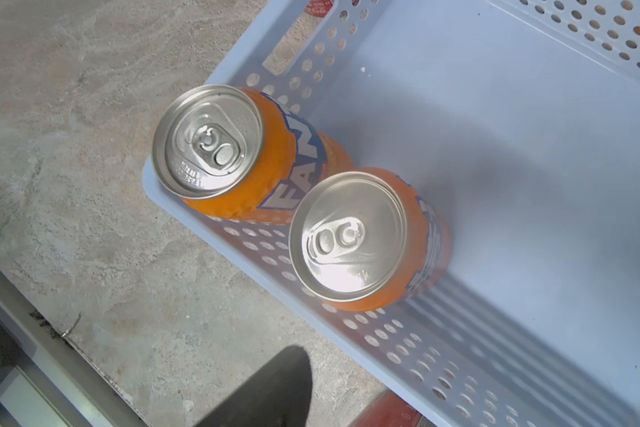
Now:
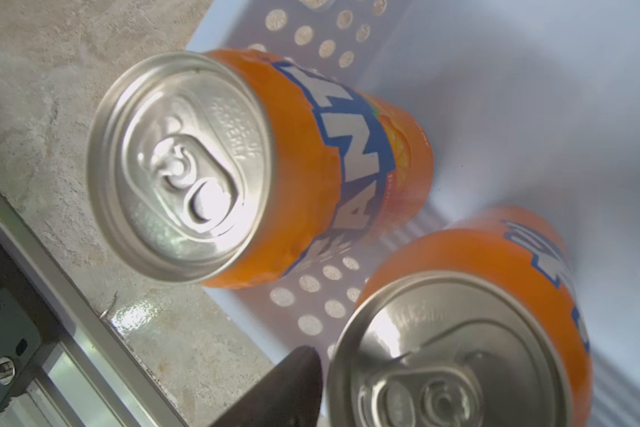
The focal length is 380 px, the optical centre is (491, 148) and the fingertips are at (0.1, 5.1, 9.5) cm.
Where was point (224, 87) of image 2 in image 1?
[235, 102]
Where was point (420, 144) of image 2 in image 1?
[343, 156]
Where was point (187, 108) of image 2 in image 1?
[214, 111]
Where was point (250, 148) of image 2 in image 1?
[250, 129]
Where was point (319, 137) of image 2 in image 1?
[285, 126]
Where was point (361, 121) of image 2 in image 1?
[307, 128]
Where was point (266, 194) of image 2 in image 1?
[258, 148]
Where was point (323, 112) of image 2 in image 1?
[287, 116]
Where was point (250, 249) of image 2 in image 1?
[245, 179]
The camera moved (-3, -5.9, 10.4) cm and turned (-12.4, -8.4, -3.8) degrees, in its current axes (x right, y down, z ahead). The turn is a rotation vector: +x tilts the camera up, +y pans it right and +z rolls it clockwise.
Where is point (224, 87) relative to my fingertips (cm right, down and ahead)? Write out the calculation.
In image 1: (235, 102)
Lens distortion: small
Corrected for the turn = (235, 102) rotated by (12.4, 8.4, 3.8) degrees = (304, 7)
Shift in x = 304 - 224 = 80 px
Pixels from centre = 304 - 491 = -187 px
Depth = (focal length * move right - pixels from centre * move ahead) / shift = (380 * (-3) - (-187) * 10.4) / 80 = (-1140 - (-1944.8)) / 80 = 804.8 / 80 = 10.1 cm
Right of the camera = (x - centre x) * depth / focal length = (224 - 491) * 10.1 / 380 = -7.1 cm
Down from the camera = (y - centre y) * depth / focal length = (87 - 148) * 10.1 / 380 = -1.6 cm
Offset = (right, down, depth) - fingertips = (-7.1, -1.6, 10.1) - (0.1, 5.1, 9.5) = (-7.2, -6.7, 0.6) cm
Would closing now pinch that exact spot? no
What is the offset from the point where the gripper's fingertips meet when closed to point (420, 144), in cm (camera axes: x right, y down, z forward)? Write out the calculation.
In image 1: (343, 156)
Lens distortion: small
Corrected for the turn = (343, 156) rotated by (12.4, 8.4, 3.8) degrees = (404, 66)
Shift in y = 66 - 144 = -78 px
Pixels from centre = 66 - 148 = -82 px
Depth = (focal length * move down - pixels from centre * move ahead) / shift = (380 * (-5.9) - (-82) * 10.4) / (-78) = (-2242 - (-852.8)) / (-78) = -1389.2 / (-78) = 17.8 cm
Right of the camera = (x - centre x) * depth / focal length = (420 - 491) * 17.8 / 380 = -3.3 cm
Down from the camera = (y - centre y) * depth / focal length = (144 - 148) * 17.8 / 380 = -0.2 cm
Offset = (right, down, depth) - fingertips = (-3.3, -0.2, 17.8) - (0.1, 5.1, 9.5) = (-3.4, -5.3, 8.3) cm
Would closing now pinch that exact spot? no
